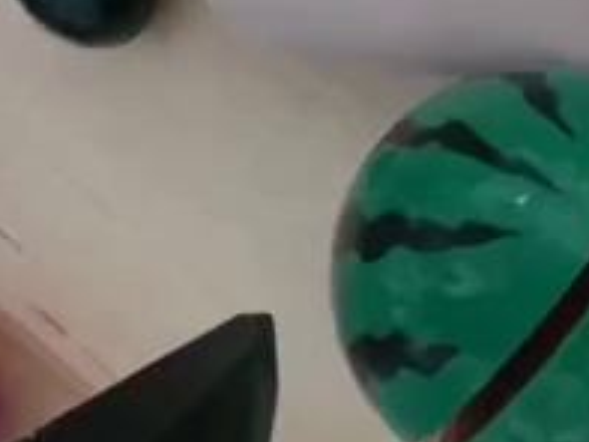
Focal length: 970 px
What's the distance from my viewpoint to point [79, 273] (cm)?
22.2 cm.
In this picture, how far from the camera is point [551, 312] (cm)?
11.8 cm.
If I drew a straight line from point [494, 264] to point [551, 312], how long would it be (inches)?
0.4 in.
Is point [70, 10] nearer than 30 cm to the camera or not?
Yes.
